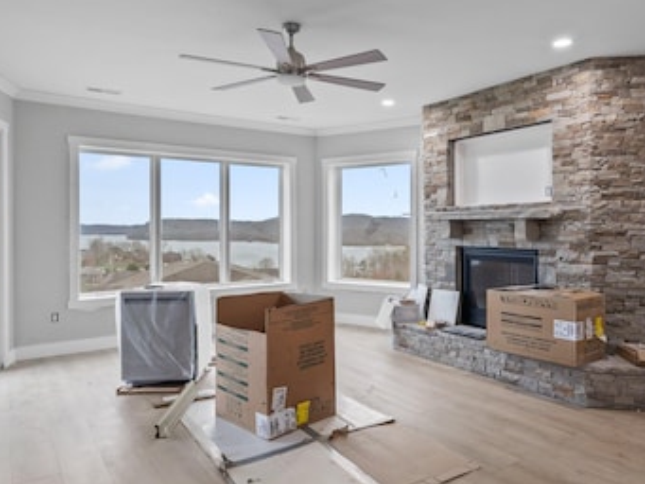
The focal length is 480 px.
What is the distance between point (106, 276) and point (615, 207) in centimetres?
530

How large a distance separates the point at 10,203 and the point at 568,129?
17.5 ft

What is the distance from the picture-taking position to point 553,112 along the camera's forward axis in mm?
4030

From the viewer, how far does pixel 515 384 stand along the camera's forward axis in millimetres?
3979

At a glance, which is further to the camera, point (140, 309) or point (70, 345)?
point (70, 345)

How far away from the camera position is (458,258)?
16.7 ft

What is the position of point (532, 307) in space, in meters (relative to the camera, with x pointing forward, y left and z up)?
(3.72, -1.73, -0.53)

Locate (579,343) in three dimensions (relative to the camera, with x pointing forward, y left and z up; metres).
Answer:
(3.42, -1.96, -0.76)

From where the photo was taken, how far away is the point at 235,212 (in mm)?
6487

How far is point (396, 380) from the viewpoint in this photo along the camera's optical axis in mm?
4230

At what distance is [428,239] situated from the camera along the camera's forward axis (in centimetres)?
538

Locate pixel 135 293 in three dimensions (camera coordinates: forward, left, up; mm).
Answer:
(4163, 1514, -423)

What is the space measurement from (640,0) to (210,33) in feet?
9.23

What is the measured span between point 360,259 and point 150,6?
4275 mm

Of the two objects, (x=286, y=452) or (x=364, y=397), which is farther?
(x=364, y=397)

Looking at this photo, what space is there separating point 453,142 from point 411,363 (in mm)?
2421

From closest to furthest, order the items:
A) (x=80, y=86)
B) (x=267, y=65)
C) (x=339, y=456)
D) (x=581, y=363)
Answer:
1. (x=339, y=456)
2. (x=581, y=363)
3. (x=267, y=65)
4. (x=80, y=86)

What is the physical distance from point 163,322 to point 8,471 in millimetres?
1460

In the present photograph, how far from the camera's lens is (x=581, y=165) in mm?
3790

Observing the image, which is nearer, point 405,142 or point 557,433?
point 557,433

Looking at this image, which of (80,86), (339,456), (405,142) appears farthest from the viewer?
(405,142)

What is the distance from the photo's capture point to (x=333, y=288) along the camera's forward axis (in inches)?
264

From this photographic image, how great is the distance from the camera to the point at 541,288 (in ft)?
13.5
